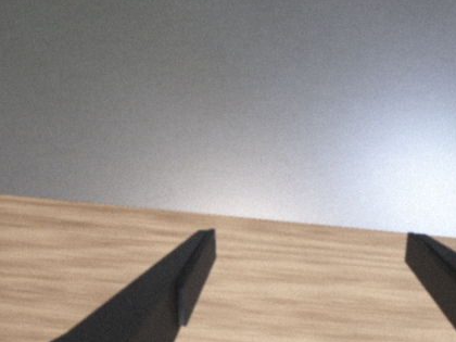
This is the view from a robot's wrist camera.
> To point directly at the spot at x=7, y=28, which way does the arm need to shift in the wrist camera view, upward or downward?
Up
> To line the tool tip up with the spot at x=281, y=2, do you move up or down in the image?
Up
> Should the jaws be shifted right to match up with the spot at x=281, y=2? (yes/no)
No
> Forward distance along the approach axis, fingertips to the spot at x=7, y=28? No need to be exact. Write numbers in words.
Eleven centimetres
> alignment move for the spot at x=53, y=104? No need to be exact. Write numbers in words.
Left: sixteen centimetres; up: five centimetres
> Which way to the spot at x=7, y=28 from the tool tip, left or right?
Left
